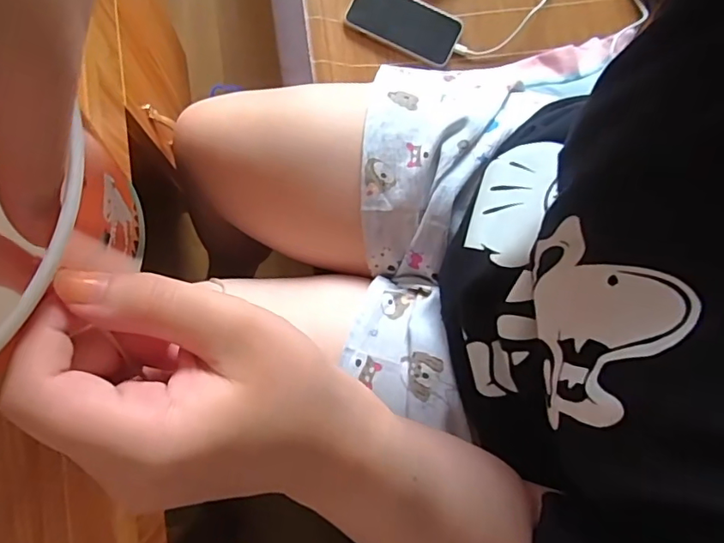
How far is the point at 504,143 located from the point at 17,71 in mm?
450

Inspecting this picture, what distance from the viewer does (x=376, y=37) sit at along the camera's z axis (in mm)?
679

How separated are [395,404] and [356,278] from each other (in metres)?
0.140

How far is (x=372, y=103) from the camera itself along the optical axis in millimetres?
525

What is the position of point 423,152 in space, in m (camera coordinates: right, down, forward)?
(0.055, -0.111, 0.492)

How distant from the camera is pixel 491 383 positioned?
425 mm

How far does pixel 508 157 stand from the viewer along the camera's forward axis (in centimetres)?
45.4

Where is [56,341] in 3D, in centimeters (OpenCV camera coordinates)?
(-9.5, 2.2, 15.5)

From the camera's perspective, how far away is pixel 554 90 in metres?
0.643

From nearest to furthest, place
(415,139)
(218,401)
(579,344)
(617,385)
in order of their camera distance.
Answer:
(218,401), (617,385), (579,344), (415,139)

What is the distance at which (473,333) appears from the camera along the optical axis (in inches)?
16.62

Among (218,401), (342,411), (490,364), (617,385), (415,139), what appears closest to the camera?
(218,401)

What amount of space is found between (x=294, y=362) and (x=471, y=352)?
0.263 m

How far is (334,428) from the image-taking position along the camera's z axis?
0.676 ft

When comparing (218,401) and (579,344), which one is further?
(579,344)

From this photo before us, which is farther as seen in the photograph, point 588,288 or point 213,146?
point 213,146

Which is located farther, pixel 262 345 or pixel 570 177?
pixel 570 177

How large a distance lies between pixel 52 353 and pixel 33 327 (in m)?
0.010

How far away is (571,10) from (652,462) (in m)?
0.649

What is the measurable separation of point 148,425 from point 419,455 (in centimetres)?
13.8

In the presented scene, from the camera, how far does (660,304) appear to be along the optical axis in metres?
0.289

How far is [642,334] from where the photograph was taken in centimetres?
29.1

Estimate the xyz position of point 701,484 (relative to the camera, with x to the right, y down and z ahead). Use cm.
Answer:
(12.9, 8.1, 23.5)
